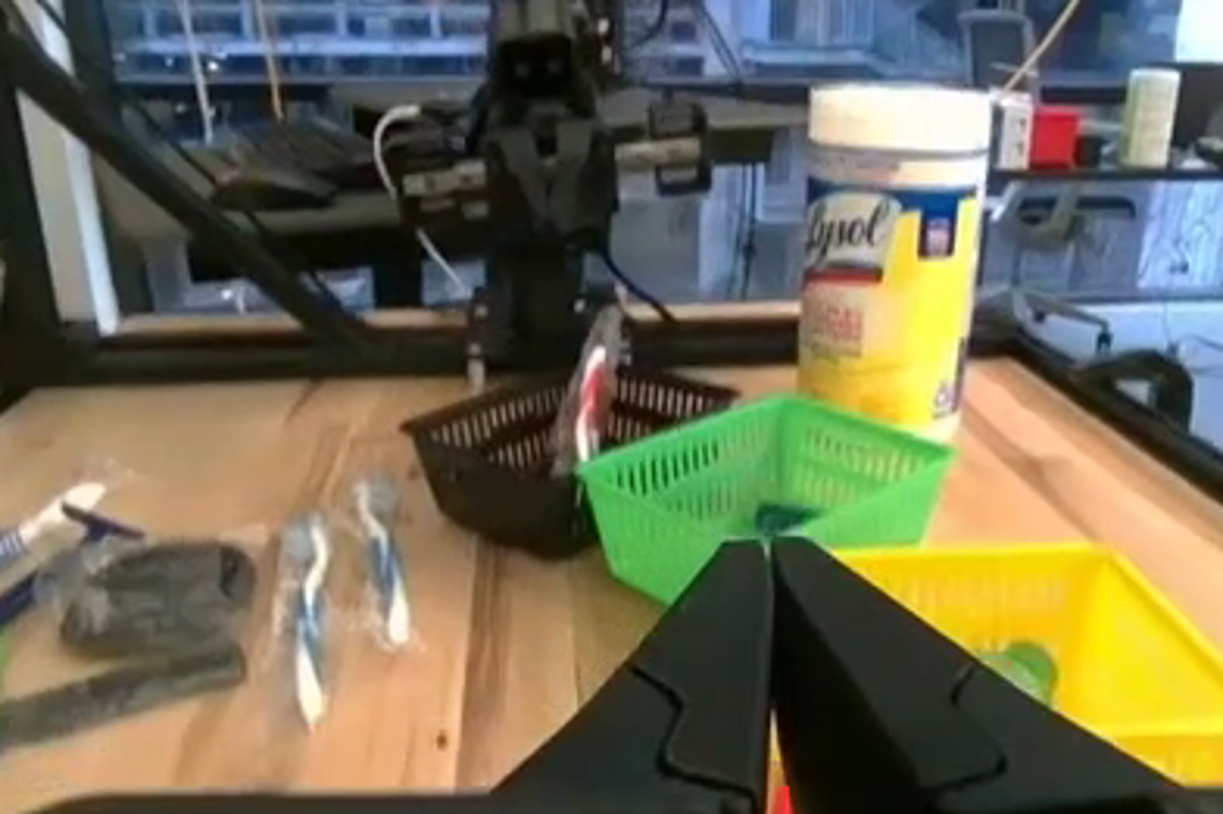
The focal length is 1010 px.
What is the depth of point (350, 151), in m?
1.252
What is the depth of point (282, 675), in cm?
41.0
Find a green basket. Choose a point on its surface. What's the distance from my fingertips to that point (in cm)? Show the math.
Where the fingertips would meet: pixel (782, 575), depth ≈ 10.9 cm
Green basket: pixel (875, 503), depth ≈ 45.0 cm
Ahead = object depth - fingertip depth = 45.0 - 10.9 = 34.1 cm
Right of the fingertips ≈ 7.4 cm
Down from the fingertips ≈ 2.6 cm
Total distance = sqrt(ahead^2 + right^2 + down^2) = sqrt(34.1^2 + 7.4^2 + 2.6^2) = 35.0 cm
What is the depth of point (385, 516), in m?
0.542
